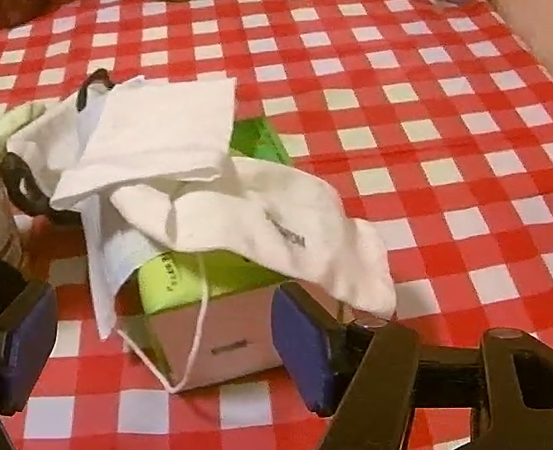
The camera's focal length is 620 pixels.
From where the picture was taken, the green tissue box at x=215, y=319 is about 29.6 centimetres away.
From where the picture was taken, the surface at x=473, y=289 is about 38.5 centimetres away.
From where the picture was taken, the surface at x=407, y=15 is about 64.5 centimetres away.
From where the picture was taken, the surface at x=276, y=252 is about 27.5 centimetres away.
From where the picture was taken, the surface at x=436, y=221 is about 43.0 centimetres away.
